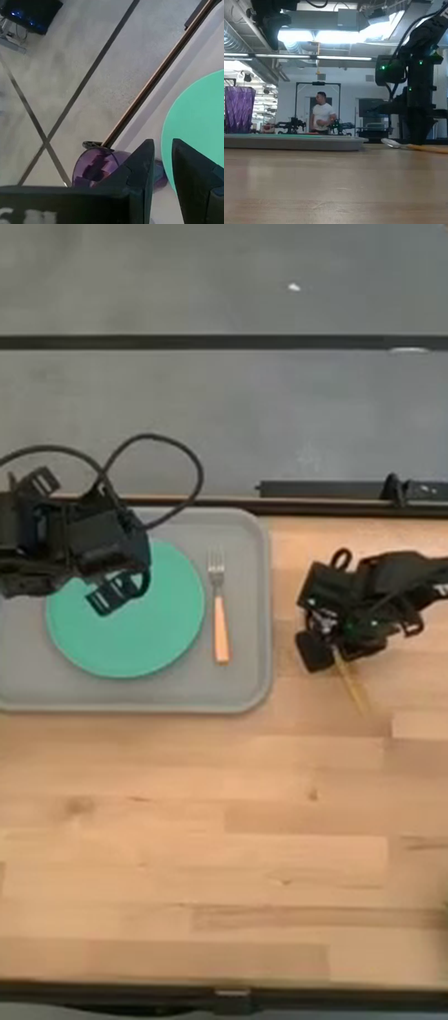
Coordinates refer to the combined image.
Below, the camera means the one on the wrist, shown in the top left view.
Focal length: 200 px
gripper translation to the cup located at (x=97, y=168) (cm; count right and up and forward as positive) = (-7.5, -11.7, 14.9)
